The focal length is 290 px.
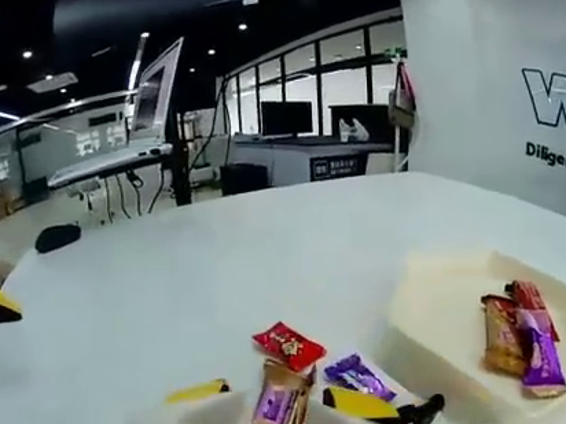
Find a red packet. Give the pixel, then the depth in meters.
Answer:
(289, 346), 0.179 meters

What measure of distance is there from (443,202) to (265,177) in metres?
1.953

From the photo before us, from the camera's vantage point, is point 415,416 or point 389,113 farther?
point 389,113

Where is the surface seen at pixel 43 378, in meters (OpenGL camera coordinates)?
(-0.188, -0.120, -0.137)

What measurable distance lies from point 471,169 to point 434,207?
1.916 m

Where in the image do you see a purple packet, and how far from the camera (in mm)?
(360, 376), 148 mm

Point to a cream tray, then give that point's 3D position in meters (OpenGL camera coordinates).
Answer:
(433, 323), at (0.120, -0.083, -0.192)

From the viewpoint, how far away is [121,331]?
0.203 meters

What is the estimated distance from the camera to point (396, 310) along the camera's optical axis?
209mm

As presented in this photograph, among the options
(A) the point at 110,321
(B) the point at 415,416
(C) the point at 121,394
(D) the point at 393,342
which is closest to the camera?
(B) the point at 415,416

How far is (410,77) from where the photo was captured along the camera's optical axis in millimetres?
2140

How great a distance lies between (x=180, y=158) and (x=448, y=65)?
225.5cm

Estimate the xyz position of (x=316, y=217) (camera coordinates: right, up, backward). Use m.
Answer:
(0.055, -0.009, -0.470)

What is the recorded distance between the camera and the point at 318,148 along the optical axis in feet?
6.743

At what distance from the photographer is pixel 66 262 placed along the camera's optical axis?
0.335m

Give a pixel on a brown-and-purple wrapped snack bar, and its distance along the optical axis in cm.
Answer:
[279,410], 11.9 cm

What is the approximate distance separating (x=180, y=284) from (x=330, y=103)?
4014 mm

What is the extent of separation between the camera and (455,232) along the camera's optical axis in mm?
402

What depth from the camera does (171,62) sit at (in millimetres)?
522

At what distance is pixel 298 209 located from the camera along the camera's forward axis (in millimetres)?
518

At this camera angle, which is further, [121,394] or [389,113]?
[389,113]
